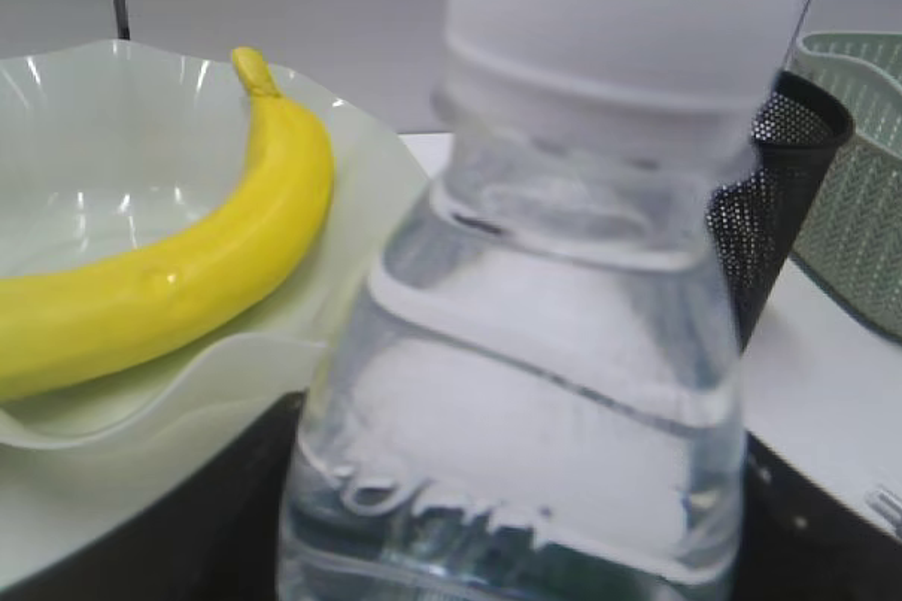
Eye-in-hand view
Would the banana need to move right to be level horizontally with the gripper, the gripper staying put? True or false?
true
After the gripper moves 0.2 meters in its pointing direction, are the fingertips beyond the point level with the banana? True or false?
true
